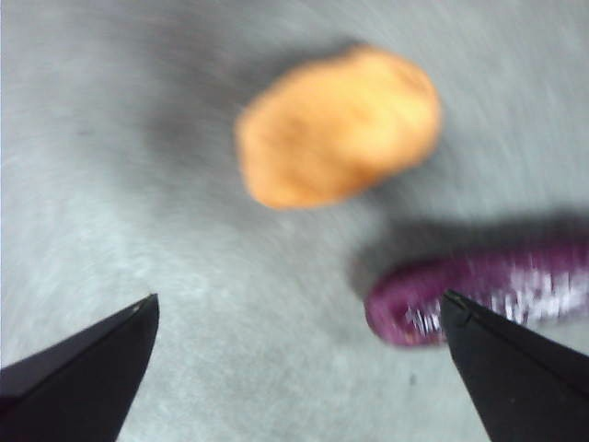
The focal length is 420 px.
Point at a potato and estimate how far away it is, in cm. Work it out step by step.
Position in the image: (338, 126)
Opposite edges: (239, 160), (437, 94)
Apparent span = √((437 - 239)² + (160 - 94)²) = 209 px
Real span ≈ 9.3 cm
Depth = focal length × real span / apparent span = 420 × 9.3 / 209 = 18.7 cm
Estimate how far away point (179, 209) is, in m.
0.25
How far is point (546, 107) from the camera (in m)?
0.20
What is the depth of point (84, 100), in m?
0.27
